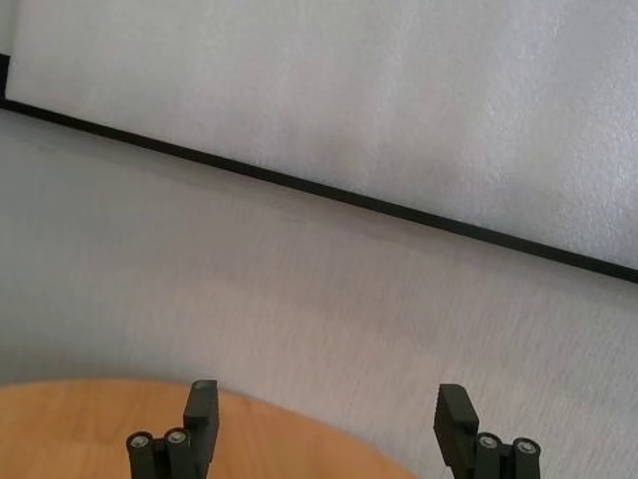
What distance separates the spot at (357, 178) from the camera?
roughly 49.7 centimetres
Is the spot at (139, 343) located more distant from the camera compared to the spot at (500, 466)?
yes
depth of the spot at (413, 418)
roughly 54.9 centimetres
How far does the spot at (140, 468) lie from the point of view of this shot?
roughly 13.1 centimetres
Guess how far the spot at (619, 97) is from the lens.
roughly 43.9 centimetres
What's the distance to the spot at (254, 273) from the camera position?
roughly 56.0 centimetres
